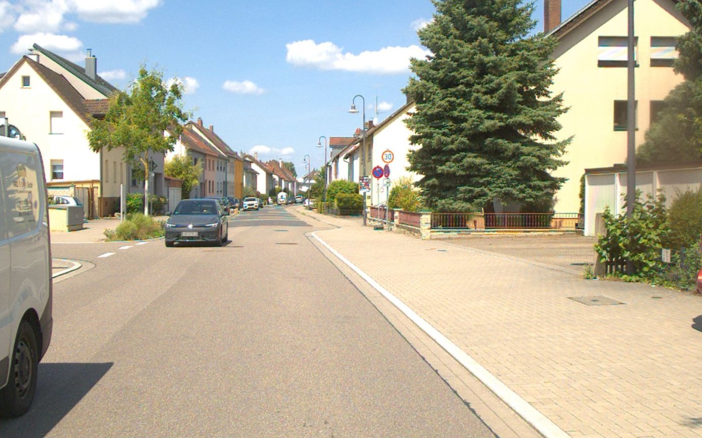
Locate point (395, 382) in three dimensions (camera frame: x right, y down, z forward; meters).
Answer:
(0.38, 1.33, 6.99)

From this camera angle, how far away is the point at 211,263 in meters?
19.3

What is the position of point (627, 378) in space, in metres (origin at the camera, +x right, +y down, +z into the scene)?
(2.33, 1.28, 7.00)

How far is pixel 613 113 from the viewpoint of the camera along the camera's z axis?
3733 centimetres

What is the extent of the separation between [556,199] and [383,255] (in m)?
17.3

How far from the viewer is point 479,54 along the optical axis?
31015 millimetres

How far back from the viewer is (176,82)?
114ft

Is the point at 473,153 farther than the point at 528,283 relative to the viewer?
Yes

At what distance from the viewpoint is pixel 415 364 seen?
7805mm

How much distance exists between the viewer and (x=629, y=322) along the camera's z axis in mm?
9916

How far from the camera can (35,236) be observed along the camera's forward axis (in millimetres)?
5960

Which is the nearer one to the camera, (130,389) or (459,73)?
(130,389)

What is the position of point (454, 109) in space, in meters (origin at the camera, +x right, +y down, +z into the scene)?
(3.91, -3.98, 31.03)

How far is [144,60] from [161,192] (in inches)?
1605

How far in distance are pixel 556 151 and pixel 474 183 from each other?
7682 mm

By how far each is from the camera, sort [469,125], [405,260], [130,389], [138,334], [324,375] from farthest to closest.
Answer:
[469,125] > [405,260] > [138,334] > [324,375] > [130,389]

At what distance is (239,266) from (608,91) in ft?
79.7

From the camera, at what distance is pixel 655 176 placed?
80.1 feet

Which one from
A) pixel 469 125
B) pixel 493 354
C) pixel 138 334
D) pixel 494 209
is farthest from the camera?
pixel 494 209

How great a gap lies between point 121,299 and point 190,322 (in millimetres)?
2898

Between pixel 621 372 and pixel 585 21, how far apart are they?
32435 mm

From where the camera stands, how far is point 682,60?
3238 cm

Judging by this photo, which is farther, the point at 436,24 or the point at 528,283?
the point at 436,24
